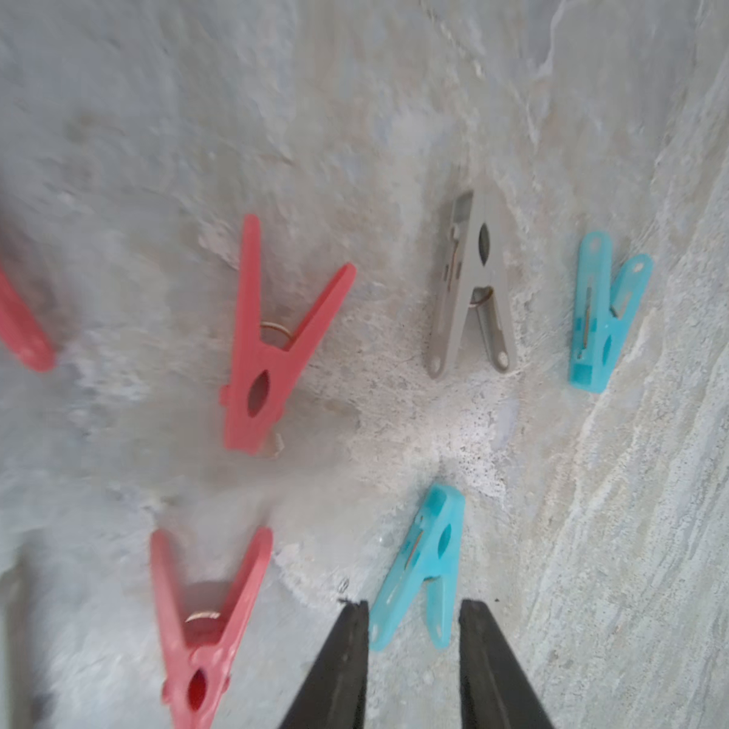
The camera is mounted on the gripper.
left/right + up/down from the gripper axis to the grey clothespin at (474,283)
To center the grey clothespin at (474,283) on the tool axis, the gripper moves 1.8 cm to the right and 5.7 cm up.

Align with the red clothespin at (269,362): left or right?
Horizontally, the red clothespin at (269,362) is offset from the gripper to the left.

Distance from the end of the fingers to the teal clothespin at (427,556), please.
The distance separating the teal clothespin at (427,556) from the fingertips is 4.2 cm.

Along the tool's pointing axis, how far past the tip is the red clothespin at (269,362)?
The approach-axis offset between the TCP and the red clothespin at (269,362) is 3.4 cm.

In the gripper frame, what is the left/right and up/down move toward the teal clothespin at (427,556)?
The sideways and vertical offset from the gripper's axis to the teal clothespin at (427,556) is 0.4 cm to the right and 2.1 cm down.

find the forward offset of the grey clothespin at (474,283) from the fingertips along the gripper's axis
The along-axis distance from the fingertips to the grey clothespin at (474,283) works out to 6.6 cm.

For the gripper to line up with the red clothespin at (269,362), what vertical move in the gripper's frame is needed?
The gripper's vertical error to the red clothespin at (269,362), expressed in its own frame, is 4.6 cm up.

